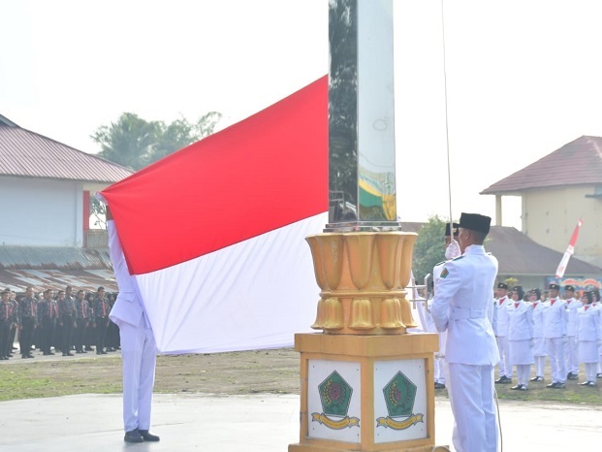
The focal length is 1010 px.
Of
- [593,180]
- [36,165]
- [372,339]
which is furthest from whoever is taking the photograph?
[593,180]

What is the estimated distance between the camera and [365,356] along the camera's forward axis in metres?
5.96

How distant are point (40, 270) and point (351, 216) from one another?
1216 inches

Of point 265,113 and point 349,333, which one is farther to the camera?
point 265,113

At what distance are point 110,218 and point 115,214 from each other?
16 centimetres

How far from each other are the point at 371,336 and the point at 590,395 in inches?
412

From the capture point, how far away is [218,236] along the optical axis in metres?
7.97

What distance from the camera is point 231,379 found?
55.8 feet

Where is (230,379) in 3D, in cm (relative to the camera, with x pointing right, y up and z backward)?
(-119, -259, -1703)

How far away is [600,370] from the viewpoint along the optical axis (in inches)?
783

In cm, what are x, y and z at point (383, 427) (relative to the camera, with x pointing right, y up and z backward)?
(49, -120, -604)

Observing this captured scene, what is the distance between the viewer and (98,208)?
59.4 m

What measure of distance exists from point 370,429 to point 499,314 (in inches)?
479

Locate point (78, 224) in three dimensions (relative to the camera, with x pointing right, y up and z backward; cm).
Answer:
(-836, 5, -3796)

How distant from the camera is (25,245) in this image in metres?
36.6

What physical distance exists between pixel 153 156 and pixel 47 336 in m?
39.6

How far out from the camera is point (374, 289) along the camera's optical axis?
6159 millimetres

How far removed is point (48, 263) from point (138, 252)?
95.9 feet

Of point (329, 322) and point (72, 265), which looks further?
point (72, 265)

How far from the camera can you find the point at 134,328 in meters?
8.71

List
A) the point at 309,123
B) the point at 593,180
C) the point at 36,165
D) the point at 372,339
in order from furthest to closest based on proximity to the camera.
1. the point at 593,180
2. the point at 36,165
3. the point at 309,123
4. the point at 372,339

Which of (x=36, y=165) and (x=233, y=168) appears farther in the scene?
(x=36, y=165)

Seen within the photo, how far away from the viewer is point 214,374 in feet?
59.8
